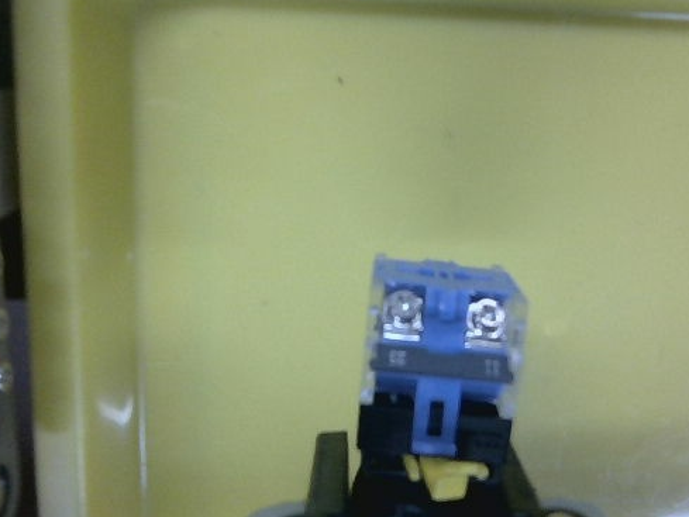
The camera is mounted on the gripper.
Prompt: What's the depth to pixel [631, 468]? Reply in plain English.
Response: Maybe 25.0 cm.

Prompt: If I drew a straight line from pixel [27, 241] to pixel [454, 127], how long would it be? Reply in plain English.
Response: Straight line: 13.9 cm.

Prompt: Do you think pixel [588, 414] or pixel [469, 352] is closer to the camera? Reply in plain English.
Response: I'd say pixel [469, 352].

